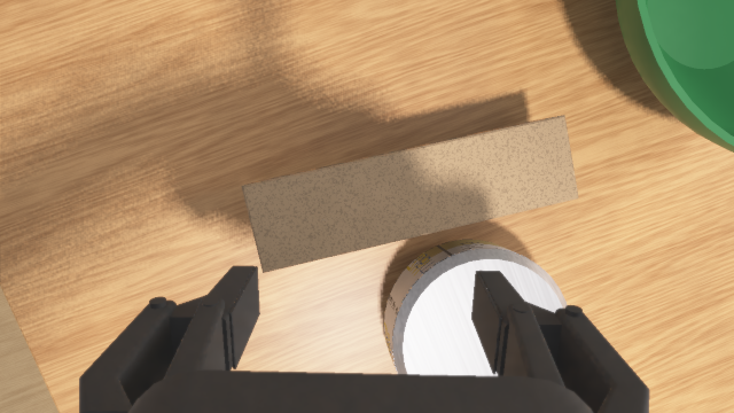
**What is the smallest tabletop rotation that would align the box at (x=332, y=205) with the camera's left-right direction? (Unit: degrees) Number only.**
12

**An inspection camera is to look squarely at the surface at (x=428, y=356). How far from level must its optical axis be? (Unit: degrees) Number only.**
90

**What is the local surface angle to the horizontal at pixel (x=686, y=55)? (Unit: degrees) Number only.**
0

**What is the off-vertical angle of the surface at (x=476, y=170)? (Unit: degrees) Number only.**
90

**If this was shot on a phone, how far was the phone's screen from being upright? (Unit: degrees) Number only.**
82

